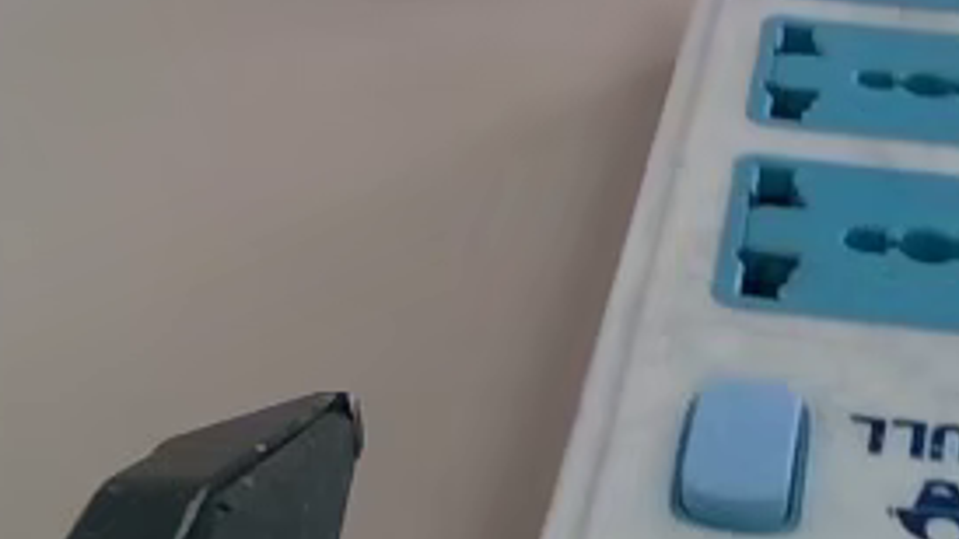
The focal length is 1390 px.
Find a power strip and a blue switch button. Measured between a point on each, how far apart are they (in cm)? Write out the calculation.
Power strip: at (841, 404), depth ≈ 14.5 cm
Blue switch button: at (740, 456), depth ≈ 13.5 cm
Offset across the image ≈ 1.2 cm
Depth offset = 14.5 - 13.5 = 1.0 cm
Total distance = sqrt(offset across the image^2 + depth offset^2) = sqrt(1.2^2 + 1.0^2) = 1.6 cm
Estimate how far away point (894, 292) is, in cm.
15.8
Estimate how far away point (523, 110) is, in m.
0.25
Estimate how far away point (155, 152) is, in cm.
24.1
